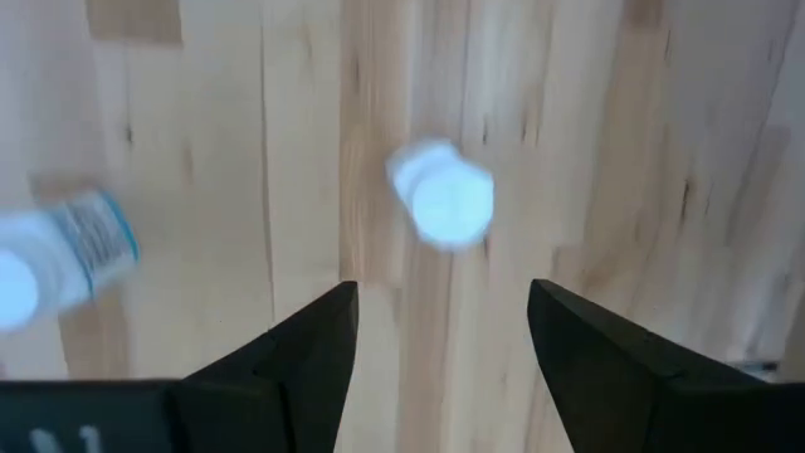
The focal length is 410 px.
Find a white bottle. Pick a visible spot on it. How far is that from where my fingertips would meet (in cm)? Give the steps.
Where the fingertips would meet: at (446, 299), depth ≈ 10.9 cm
White bottle: at (68, 244), depth ≈ 19.3 cm
Forward = object depth - fingertip depth = 19.3 - 10.9 = 8.4 cm
Right of the fingertips ≈ -17.2 cm
Down from the fingertips ≈ -1.1 cm
Total distance = √(forward² + right² + down²) = √(8.4² + (-17.2)² + (-1.1)²) = 19.2 cm
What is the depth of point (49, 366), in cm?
26.5
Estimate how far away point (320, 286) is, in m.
0.279
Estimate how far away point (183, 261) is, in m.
0.259
